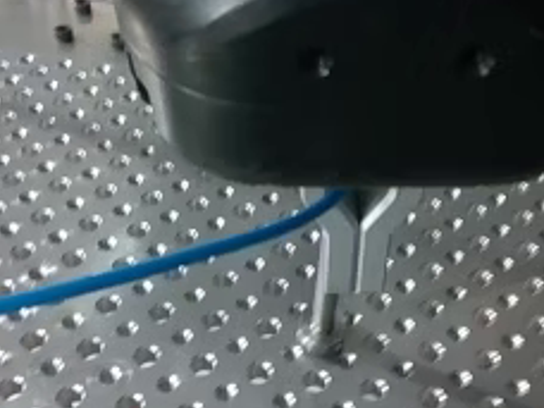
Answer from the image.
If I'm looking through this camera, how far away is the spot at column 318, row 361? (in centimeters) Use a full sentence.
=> In camera coordinates, the spot at column 318, row 361 has a depth of 25.4 cm.
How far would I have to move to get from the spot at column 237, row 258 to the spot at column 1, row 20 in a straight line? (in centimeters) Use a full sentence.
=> Measured in 3D, the distance from the spot at column 237, row 258 to the spot at column 1, row 20 is 22.4 cm.
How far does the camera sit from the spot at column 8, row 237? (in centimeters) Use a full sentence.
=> The camera is separated from the spot at column 8, row 237 by 29.1 cm.
